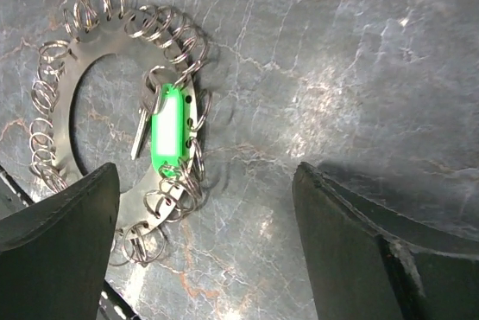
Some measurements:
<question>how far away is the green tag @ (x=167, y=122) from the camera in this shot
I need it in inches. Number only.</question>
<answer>7.7</answer>
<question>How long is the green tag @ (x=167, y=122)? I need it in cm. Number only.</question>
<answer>4.1</answer>
